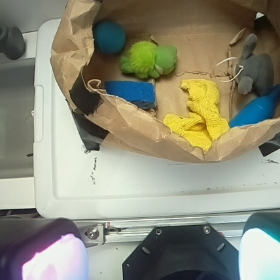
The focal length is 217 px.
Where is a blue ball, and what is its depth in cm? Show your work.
Pixel: (109, 37)
Opposite edges: (109, 20), (109, 53)
Span in the image = 53 − 20 = 33 px
Physical span ≈ 4.2 cm
Depth = focal length × physical span ÷ span in the image = 217 × 4.2 ÷ 33 = 27.6 cm
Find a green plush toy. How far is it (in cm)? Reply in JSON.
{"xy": [149, 59], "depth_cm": 26.2}
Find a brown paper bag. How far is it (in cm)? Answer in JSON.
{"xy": [146, 130], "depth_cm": 16.8}
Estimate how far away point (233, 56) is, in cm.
28.8
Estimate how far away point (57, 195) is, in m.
0.29
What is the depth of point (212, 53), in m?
0.29
